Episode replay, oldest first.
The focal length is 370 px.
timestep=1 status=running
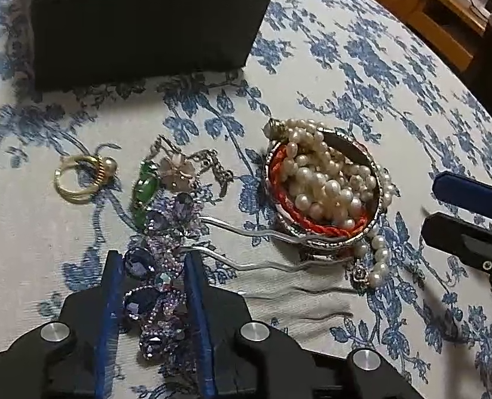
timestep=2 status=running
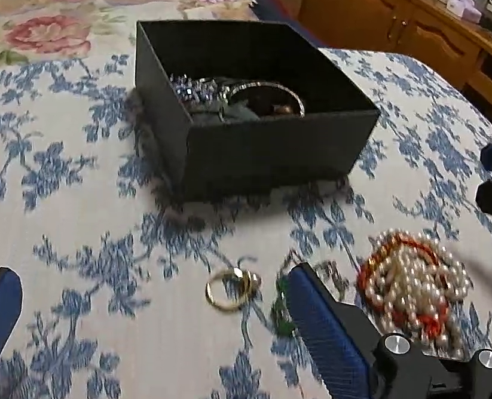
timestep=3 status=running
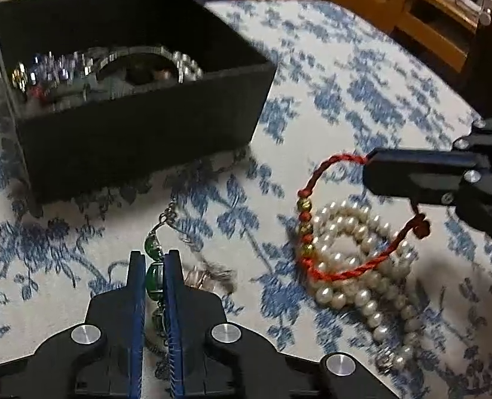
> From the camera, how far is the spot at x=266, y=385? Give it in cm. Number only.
6.8
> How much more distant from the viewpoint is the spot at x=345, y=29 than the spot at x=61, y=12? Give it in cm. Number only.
20.0
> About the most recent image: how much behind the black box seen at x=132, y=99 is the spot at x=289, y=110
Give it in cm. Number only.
11.6
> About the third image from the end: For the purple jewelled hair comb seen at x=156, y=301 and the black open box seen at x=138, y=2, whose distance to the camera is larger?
black open box
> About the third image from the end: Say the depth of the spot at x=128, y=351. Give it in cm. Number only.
11.4
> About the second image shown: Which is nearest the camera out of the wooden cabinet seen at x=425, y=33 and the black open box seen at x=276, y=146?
black open box
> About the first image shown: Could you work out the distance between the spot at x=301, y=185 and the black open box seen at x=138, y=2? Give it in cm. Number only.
11.3
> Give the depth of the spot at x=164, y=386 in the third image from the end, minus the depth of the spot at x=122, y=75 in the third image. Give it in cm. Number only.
-10.0
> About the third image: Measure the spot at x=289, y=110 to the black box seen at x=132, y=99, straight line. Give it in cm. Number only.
14.0
